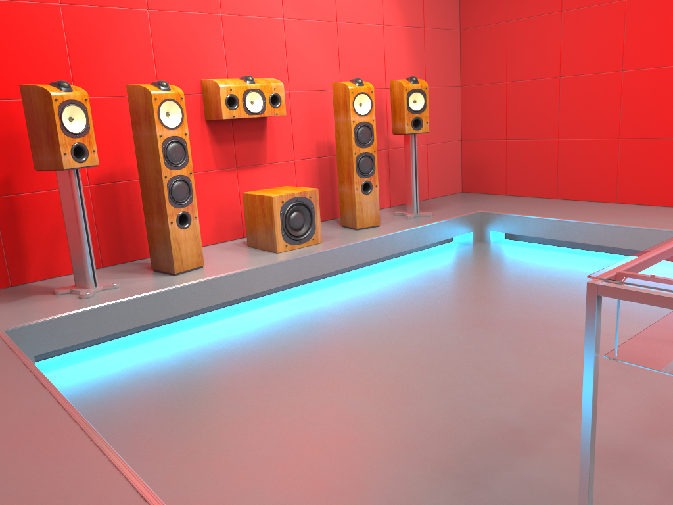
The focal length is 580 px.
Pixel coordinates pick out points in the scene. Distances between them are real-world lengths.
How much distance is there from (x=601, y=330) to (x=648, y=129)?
7.45 ft

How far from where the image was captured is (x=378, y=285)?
3700mm

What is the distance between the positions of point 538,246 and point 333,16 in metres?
2.34

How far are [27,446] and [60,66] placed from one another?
2.38 meters

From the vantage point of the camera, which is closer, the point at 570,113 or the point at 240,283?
the point at 240,283

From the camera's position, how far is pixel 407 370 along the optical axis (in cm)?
246

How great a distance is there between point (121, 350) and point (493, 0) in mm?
4208

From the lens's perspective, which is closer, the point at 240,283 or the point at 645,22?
the point at 240,283

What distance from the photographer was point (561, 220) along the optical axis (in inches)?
162

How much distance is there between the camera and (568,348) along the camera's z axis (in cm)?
258

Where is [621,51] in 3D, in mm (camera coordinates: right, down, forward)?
(2124, -1497, 4344)

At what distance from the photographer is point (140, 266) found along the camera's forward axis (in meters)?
3.51

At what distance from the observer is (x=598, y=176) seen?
15.3ft

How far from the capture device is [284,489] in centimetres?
172

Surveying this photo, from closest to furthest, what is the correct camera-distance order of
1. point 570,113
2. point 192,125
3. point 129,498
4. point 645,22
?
1. point 129,498
2. point 192,125
3. point 645,22
4. point 570,113

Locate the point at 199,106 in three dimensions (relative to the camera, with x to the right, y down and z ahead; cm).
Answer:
(-89, -95, 381)

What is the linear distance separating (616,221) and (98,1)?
3515 millimetres

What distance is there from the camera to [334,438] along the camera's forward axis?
1980 mm

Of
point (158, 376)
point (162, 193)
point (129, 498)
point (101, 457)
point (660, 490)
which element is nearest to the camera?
point (129, 498)

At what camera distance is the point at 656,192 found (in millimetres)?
4352

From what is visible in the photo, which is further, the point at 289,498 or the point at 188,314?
the point at 188,314

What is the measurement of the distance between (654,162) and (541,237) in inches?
40.5

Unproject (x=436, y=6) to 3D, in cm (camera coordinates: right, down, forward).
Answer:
(88, -216, 513)
